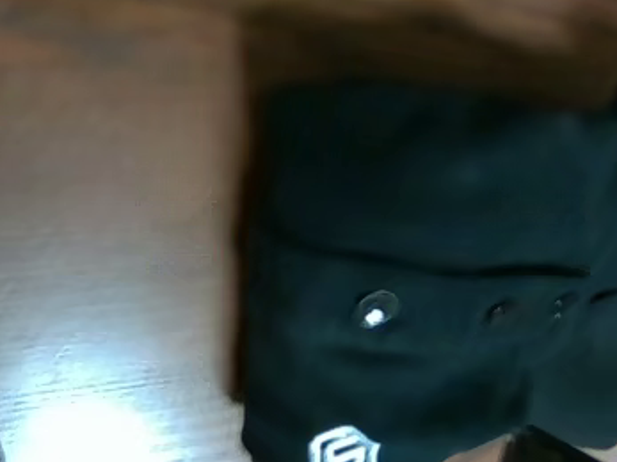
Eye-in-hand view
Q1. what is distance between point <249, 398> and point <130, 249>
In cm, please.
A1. 6.7

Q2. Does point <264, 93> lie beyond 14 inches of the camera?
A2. no

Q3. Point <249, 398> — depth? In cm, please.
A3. 20.1

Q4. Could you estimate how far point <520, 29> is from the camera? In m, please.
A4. 0.261

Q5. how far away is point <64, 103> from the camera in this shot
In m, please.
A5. 0.180

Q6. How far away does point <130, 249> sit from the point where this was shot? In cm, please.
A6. 19.8

